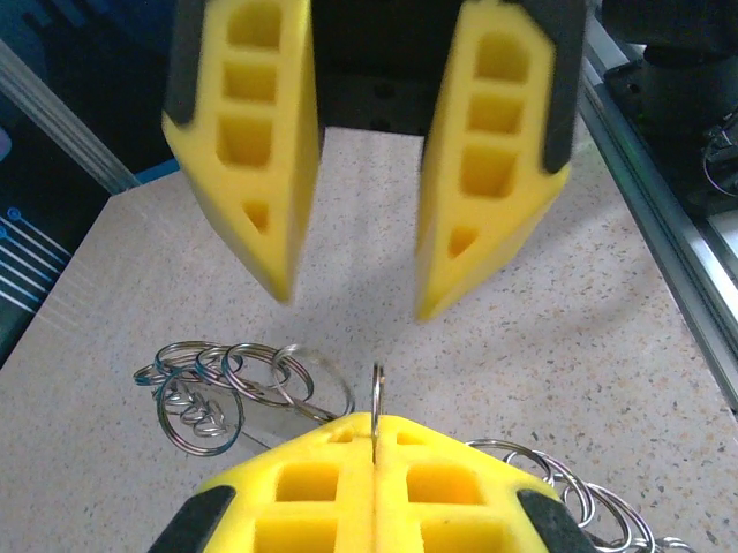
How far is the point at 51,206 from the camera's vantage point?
2.236ft

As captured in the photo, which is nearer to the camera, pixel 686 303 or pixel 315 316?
pixel 686 303

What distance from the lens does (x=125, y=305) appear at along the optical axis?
0.525 metres

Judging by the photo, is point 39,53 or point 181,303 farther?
point 39,53

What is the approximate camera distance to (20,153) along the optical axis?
65.7 cm

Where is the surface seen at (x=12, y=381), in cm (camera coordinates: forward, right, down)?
(52.1, -41.9, 12.5)

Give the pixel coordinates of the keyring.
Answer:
(378, 398)

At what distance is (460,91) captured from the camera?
0.292ft

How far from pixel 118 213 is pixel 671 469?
0.755 m

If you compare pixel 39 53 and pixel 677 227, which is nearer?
pixel 677 227

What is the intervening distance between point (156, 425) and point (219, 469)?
0.091 meters

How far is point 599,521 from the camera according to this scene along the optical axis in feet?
0.723

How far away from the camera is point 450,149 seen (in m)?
0.088

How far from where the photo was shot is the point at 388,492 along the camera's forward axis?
0.063 metres

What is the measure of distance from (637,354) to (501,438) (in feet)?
0.309

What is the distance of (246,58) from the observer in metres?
0.087

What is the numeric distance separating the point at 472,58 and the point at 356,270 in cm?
31.7

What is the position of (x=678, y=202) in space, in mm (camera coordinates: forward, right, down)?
(314, 219, -52)
